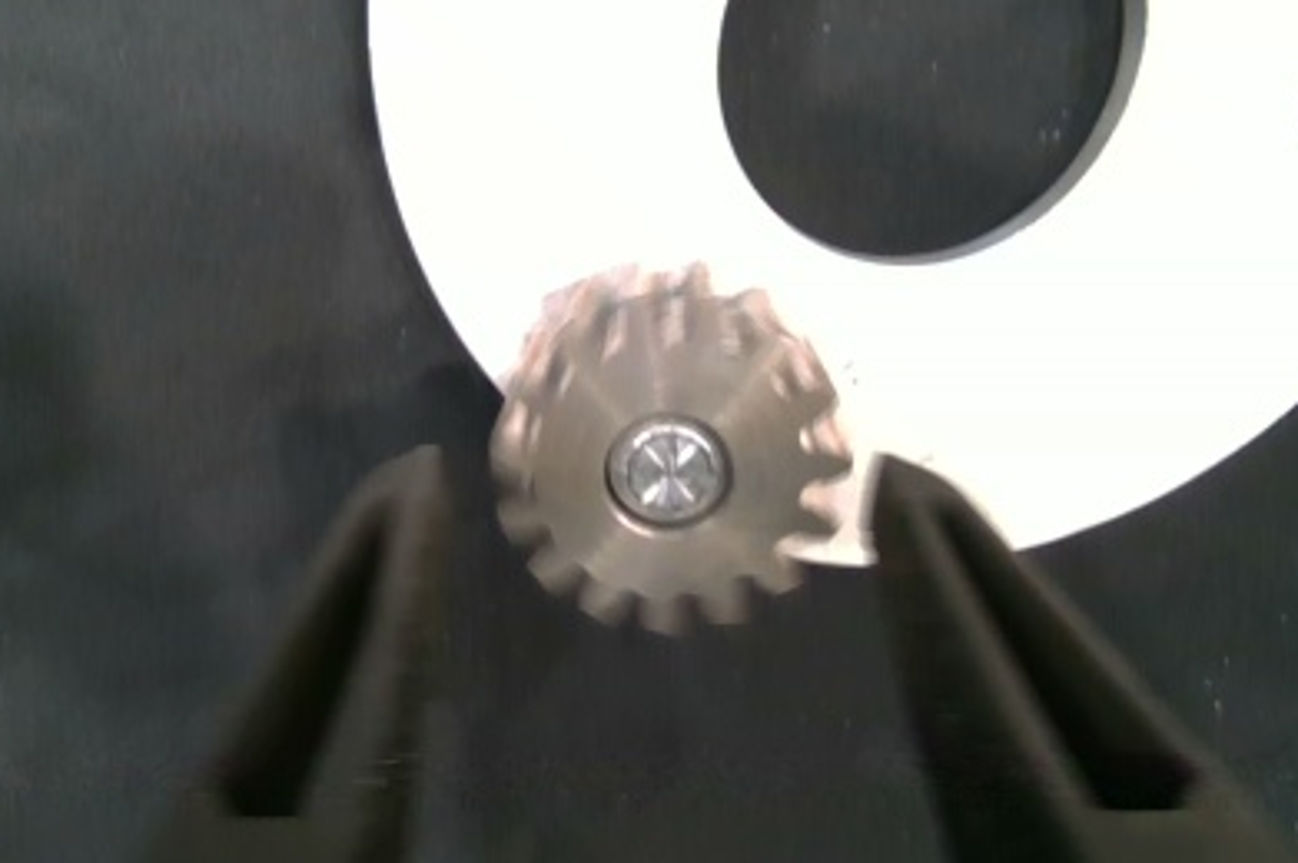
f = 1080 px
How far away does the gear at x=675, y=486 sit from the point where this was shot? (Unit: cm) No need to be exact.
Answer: about 12 centimetres
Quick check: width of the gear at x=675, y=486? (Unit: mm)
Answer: about 40 millimetres
